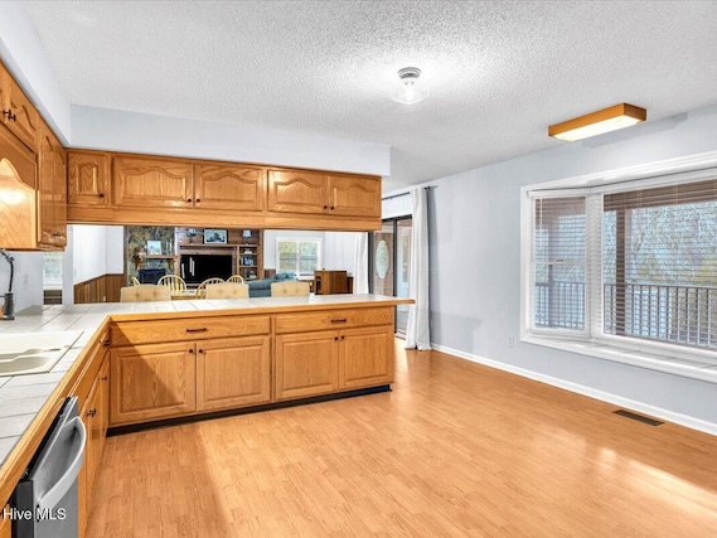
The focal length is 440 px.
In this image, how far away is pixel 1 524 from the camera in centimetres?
88

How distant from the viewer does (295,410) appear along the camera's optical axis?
12.2 ft

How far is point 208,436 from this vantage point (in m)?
3.14

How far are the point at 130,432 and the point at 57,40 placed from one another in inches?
99.9

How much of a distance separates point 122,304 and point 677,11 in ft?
13.3

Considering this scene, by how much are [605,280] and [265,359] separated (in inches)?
125

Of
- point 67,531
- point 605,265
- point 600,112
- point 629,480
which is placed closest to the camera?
point 67,531

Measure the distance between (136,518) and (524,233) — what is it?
417 cm

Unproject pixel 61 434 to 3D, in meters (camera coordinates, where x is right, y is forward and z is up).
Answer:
(-0.85, 1.26, -0.47)

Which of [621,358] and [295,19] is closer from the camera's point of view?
[295,19]

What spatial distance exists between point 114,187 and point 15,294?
3.37ft

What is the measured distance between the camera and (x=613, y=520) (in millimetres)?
2151

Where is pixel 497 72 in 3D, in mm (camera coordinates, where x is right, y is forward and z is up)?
(837, 2680, 1188)

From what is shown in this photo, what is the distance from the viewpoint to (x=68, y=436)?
134cm

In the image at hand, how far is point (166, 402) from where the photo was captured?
128 inches

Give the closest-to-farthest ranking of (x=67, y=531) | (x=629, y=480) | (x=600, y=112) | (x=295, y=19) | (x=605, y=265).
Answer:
(x=67, y=531), (x=295, y=19), (x=629, y=480), (x=600, y=112), (x=605, y=265)

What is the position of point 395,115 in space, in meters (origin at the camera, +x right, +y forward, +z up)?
(0.29, 3.47, 1.20)

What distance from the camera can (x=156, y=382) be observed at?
10.5ft

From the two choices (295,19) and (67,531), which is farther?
(295,19)

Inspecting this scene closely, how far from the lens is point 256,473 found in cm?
261

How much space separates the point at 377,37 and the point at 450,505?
2.43 m

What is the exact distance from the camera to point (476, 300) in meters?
5.41

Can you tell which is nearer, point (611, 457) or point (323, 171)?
point (611, 457)
